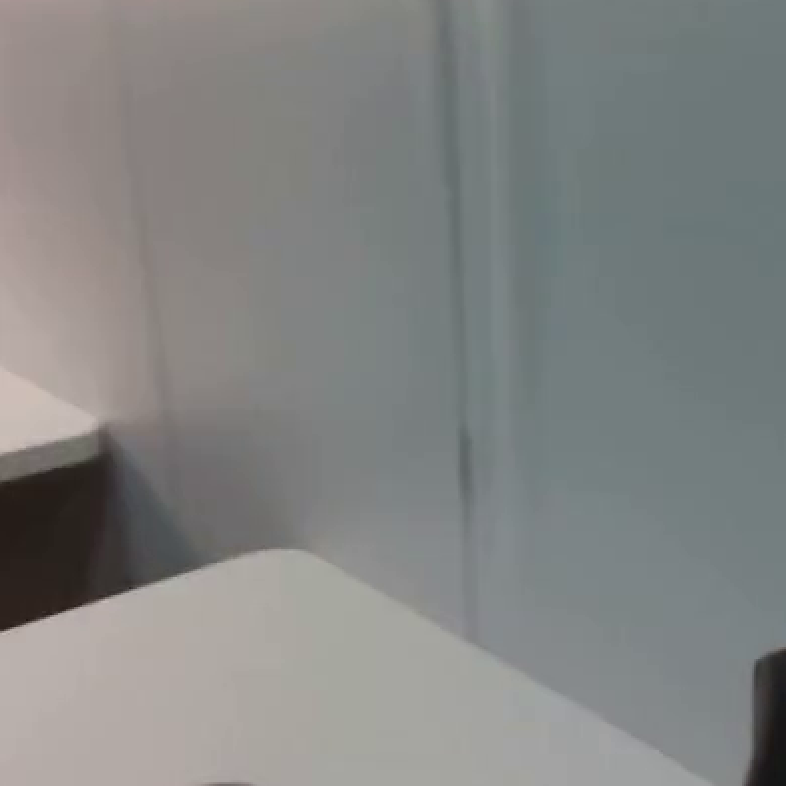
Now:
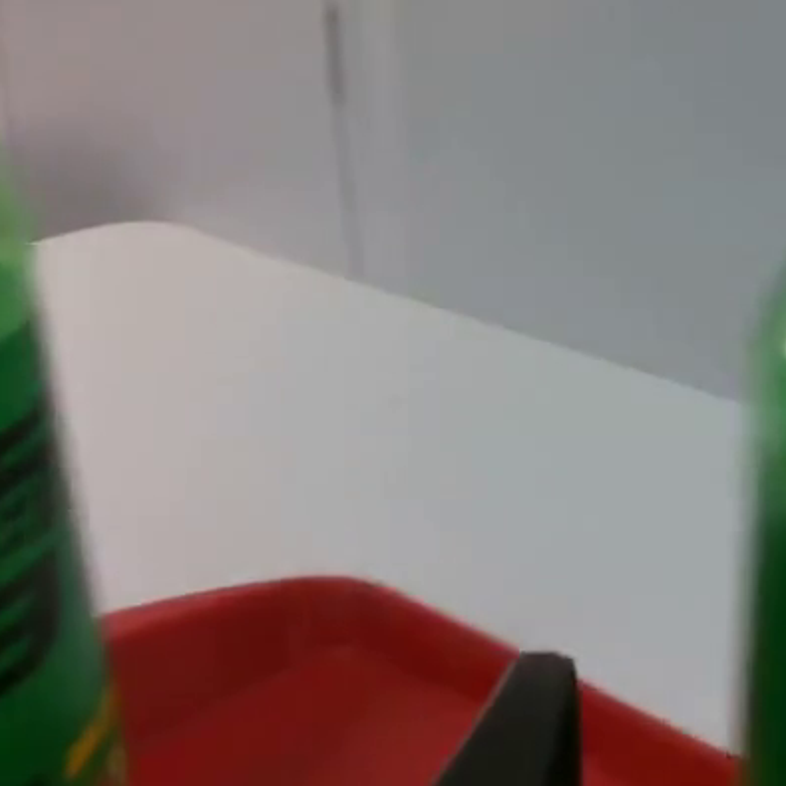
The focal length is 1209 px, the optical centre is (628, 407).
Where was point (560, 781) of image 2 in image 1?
on the gripper
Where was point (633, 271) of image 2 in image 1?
[746, 730]
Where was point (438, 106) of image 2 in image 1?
[593, 554]
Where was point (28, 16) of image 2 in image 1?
[251, 377]
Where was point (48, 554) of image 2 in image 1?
out of view
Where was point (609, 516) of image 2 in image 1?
out of view
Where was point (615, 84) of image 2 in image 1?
[742, 585]
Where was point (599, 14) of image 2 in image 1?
[734, 532]
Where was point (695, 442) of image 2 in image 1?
out of view
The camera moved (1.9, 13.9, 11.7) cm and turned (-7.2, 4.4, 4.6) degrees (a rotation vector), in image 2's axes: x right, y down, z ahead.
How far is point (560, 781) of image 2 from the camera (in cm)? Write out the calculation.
Match in image 1: it moves with the camera, so can't triangulate
Depth by eye: about 9.1 cm
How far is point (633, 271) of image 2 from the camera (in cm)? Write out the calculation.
Match in image 1: (746, 730)
Lens distortion: small
Without the rotation = (746, 730) rotated by (7.2, -4.4, -4.6) degrees = (670, 564)
Shift in y = 564 - 271 = 293 px
Pixels from centre = 564 - 407 = 157 px
Depth = (focal length * move down - pixels from centre * move ahead) / shift = (1209 * 13.9 - 157 * 11.7) / 293 = (16805.1 - 1836.9) / 293 = 14968.2 / 293 = 51.1 cm
